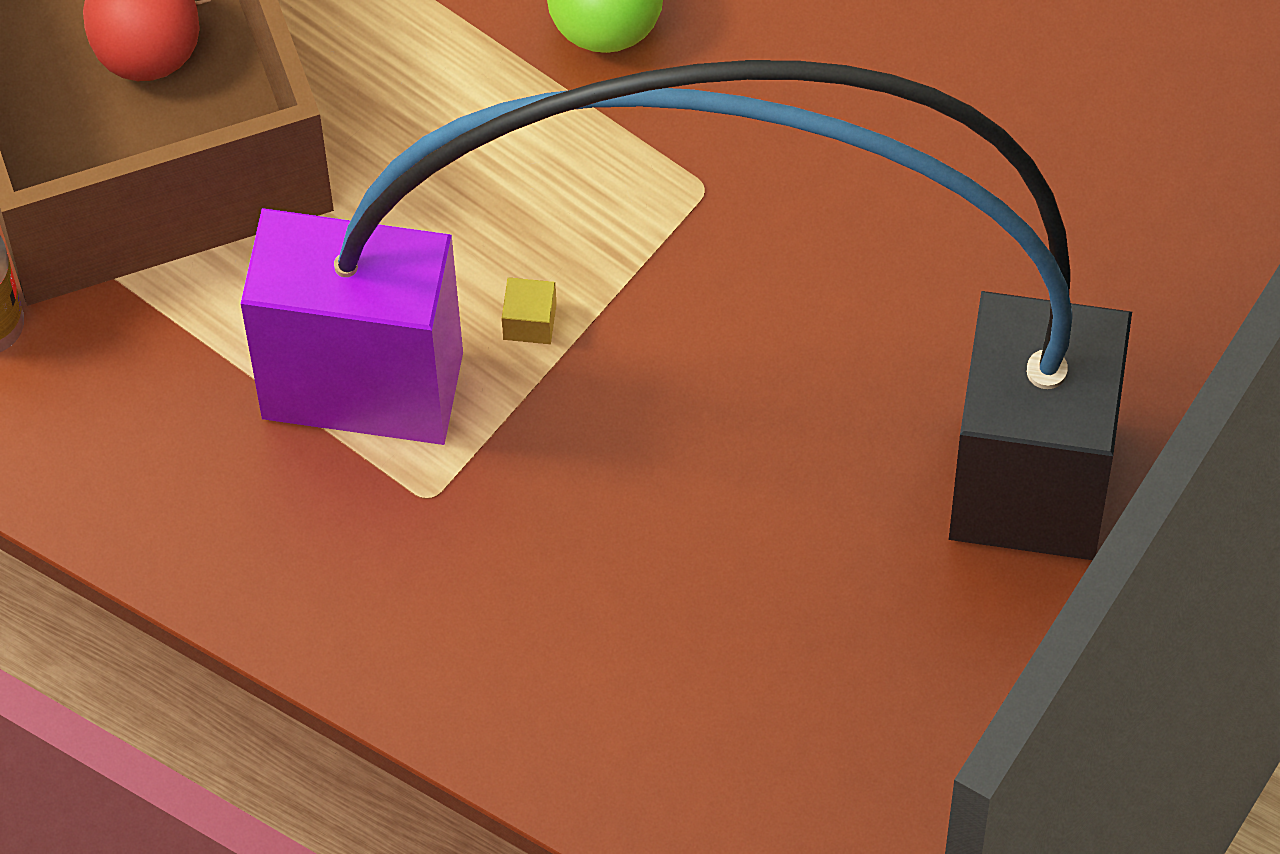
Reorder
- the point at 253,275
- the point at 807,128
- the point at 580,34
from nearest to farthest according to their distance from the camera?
1. the point at 807,128
2. the point at 253,275
3. the point at 580,34

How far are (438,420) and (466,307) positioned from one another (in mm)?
103

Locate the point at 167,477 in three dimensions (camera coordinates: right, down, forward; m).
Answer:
(-0.288, 0.031, 2.904)

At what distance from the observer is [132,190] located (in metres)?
2.878

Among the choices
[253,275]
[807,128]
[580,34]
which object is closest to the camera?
[807,128]

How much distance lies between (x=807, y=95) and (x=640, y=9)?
122 millimetres

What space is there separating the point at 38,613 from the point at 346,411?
723 mm

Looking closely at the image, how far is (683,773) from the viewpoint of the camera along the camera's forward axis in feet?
9.229

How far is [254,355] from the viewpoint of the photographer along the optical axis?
2839mm

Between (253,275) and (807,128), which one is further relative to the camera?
(253,275)

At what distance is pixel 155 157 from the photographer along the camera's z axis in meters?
2.864

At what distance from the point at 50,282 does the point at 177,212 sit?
93mm

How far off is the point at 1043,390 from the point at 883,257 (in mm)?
240

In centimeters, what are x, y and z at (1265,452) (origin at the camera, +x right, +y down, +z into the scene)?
(34.0, 1.4, 258.9)

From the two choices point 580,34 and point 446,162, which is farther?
point 580,34

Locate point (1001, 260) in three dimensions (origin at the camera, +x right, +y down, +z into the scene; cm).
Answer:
(22.5, -10.4, 296.4)

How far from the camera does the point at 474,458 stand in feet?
9.537

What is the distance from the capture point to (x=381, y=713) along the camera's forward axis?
283.2 cm

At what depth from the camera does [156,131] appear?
3.007m

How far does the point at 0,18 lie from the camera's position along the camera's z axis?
3045mm

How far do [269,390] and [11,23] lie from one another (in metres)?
0.338

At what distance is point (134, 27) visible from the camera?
9.715 feet
